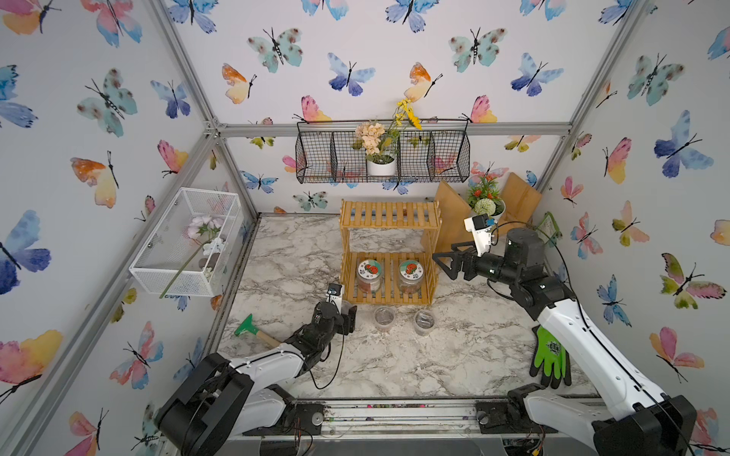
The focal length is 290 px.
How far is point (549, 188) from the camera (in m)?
1.115
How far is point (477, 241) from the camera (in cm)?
64.5
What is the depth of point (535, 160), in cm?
106.7
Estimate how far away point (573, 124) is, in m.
0.936
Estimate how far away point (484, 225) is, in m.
0.631
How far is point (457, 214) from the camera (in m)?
0.874
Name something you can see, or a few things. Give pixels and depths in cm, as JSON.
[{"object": "dark seed jar", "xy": [424, 320], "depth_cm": 87.3}, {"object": "red seed jar", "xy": [384, 318], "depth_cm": 87.3}, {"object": "white pot peach flowers", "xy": [381, 156], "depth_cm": 91.3}, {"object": "yellow artificial flower", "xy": [405, 111], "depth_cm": 83.4}, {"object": "pink artificial flower stem", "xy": [210, 225], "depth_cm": 75.4}]
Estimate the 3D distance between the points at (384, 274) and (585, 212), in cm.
68.5
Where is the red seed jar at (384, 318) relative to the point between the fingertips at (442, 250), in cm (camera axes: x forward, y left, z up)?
13.9, 14.4, -21.1
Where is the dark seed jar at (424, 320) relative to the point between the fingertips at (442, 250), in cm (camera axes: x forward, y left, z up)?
13.9, 2.4, -21.7
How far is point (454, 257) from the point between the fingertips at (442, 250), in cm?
9.6
